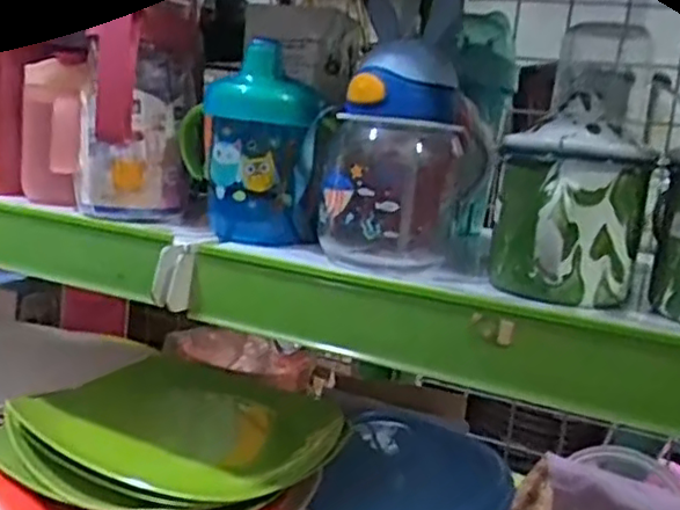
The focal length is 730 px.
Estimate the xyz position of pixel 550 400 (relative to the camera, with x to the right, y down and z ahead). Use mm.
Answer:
(101, 70, 349)

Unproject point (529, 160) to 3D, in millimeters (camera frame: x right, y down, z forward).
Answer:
(100, -50, 384)

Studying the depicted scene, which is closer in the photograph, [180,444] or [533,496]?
[180,444]

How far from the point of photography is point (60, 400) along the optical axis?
1.873ft

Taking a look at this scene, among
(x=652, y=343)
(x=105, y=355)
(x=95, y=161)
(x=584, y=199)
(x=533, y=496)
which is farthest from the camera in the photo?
(x=105, y=355)

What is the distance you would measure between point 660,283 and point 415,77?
0.171m

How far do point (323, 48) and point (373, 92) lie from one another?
17.0 centimetres

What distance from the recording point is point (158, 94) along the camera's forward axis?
494 millimetres

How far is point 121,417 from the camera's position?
570 millimetres

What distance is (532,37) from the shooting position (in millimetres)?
677

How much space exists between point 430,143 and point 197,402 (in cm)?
29.2

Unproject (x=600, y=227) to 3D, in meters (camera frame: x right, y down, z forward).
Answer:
(0.134, -0.014, 0.372)

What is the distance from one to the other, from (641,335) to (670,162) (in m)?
0.101

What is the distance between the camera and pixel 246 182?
45.9 cm

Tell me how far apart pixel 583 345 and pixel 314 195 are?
179 millimetres

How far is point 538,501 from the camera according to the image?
65.9 cm

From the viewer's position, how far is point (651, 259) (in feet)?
1.247

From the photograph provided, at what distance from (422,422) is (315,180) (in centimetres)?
29.2

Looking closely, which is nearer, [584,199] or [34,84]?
[584,199]

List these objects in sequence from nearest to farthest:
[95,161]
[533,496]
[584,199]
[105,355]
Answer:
[584,199], [95,161], [533,496], [105,355]

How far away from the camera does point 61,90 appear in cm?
52.1

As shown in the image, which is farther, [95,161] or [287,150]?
[95,161]

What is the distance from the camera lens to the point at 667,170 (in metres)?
0.377
